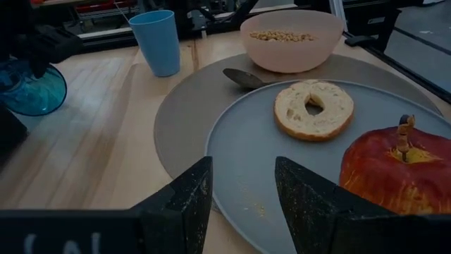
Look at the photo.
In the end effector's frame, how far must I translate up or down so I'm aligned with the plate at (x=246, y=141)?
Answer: 0.051 m down
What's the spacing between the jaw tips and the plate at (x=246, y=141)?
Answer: 0.163 m
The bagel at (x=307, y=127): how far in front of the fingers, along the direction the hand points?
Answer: 0.153 m
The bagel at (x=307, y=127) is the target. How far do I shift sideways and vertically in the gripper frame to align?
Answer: 0.083 m right and 0.033 m down
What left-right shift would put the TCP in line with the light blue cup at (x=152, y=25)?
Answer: 0.131 m left
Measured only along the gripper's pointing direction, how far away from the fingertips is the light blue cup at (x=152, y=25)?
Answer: 0.303 m
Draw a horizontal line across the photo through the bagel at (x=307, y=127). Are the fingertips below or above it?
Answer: Below
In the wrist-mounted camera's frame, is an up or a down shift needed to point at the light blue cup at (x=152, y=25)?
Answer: Up
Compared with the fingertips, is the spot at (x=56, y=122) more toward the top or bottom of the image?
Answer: Top
